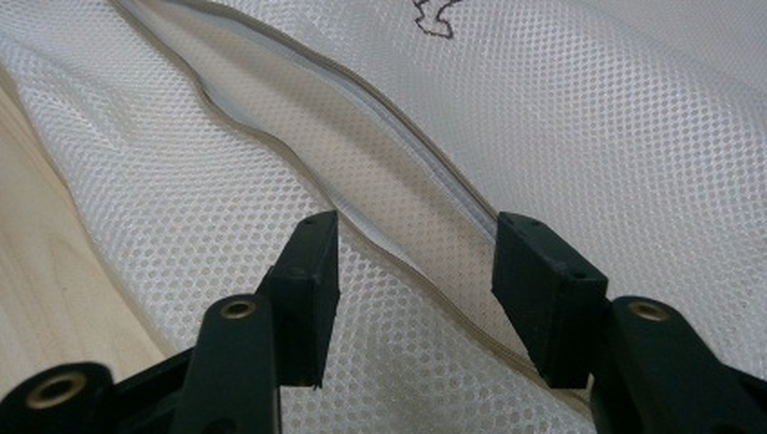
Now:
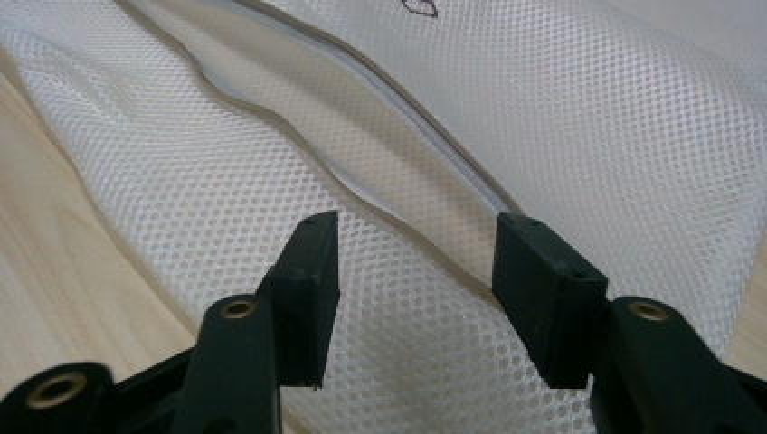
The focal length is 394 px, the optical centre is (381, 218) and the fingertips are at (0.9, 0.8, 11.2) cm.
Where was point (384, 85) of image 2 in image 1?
[389, 115]
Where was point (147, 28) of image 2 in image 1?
[152, 43]
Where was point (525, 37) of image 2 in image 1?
[545, 60]
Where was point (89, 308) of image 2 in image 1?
[78, 348]
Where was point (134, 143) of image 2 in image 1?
[132, 170]
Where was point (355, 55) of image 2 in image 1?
[361, 84]
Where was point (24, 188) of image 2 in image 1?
[17, 215]
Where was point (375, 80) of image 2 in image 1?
[380, 109]
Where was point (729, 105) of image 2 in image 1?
[741, 128]
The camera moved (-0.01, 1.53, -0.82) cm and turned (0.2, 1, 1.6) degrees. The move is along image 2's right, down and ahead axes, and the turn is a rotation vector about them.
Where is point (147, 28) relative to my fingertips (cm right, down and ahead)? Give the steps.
In image 1: (152, 43)
Lens distortion: small
Without the rotation = (152, 43) rotated by (-0.2, -1, -1.6) degrees = (138, 49)
Shift in y = 49 - 28 = 21 px
Pixels from centre = 49 - 218 = -169 px
Depth = (focal length * move down - pixels from centre * move ahead) / shift = (394 * 1.53 - (-169) * (-0.82)) / 21 = (602.82 - 138.58) / 21 = 464.24 / 21 = 22.1 cm
Right of the camera ≈ -13.3 cm
Down from the camera ≈ -10.8 cm
Offset = (right, down, depth) - fingertips = (-13.3, -10.8, 22.1) - (0.9, 0.8, 11.2) = (-14.2, -11.6, 10.9) cm
Would closing now pinch that exact spot? no
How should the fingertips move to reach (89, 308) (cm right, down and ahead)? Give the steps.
In image 1: (78, 348)
Lens distortion: small
Without the rotation = (78, 348) rotated by (-0.2, -1, -1.6) degrees = (70, 360)
Shift in y = 360 - 308 = 52 px
Pixels from centre = 360 - 218 = 142 px
Depth = (focal length * move down - pixels from centre * move ahead) / shift = (394 * 1.53 - 142 * (-0.82)) / 52 = (602.82 - (-116.44)) / 52 = 719.26 / 52 = 13.8 cm
Right of the camera ≈ -10.4 cm
Down from the camera ≈ 3.2 cm
Offset = (right, down, depth) - fingertips = (-10.4, 3.2, 13.8) - (0.9, 0.8, 11.2) = (-11.3, 2.4, 2.6) cm
Would closing now pinch that exact spot? no
